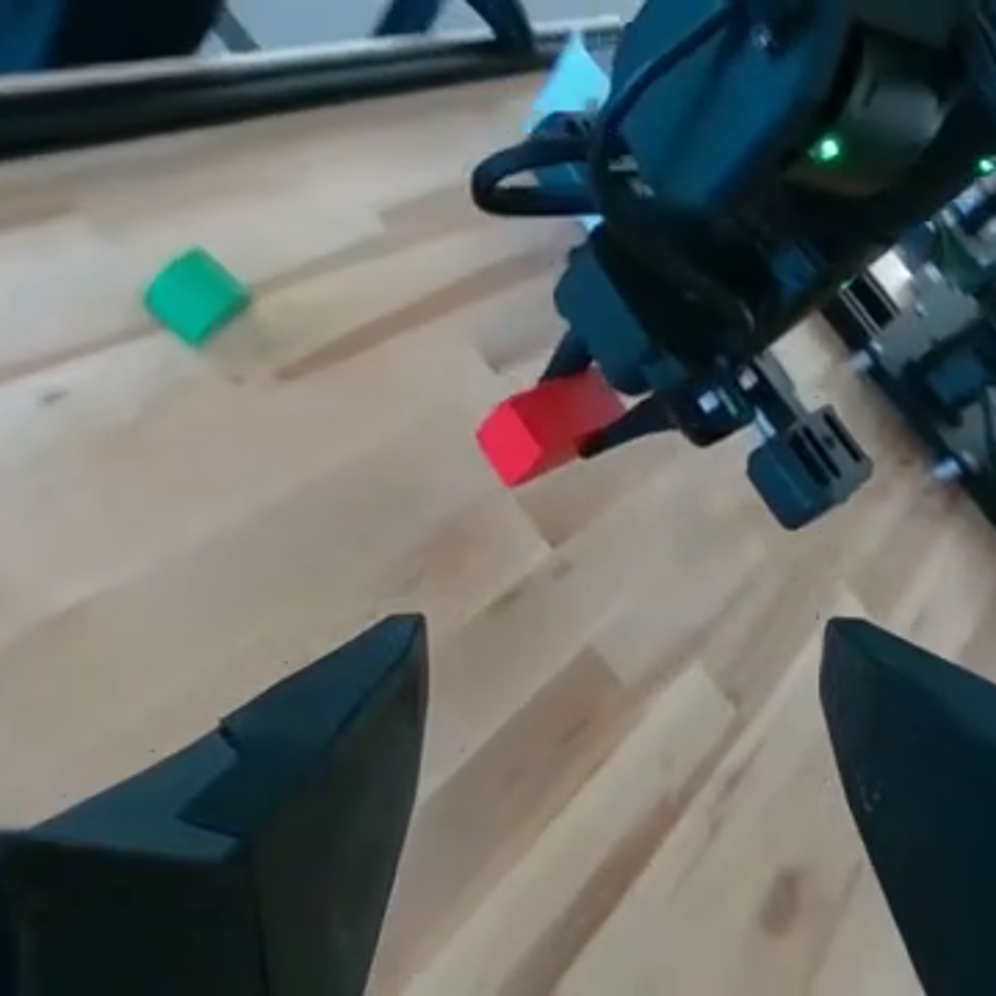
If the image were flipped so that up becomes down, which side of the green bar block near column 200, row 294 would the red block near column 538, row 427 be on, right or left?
right
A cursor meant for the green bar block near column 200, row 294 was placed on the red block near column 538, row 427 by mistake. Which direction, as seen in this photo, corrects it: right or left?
left
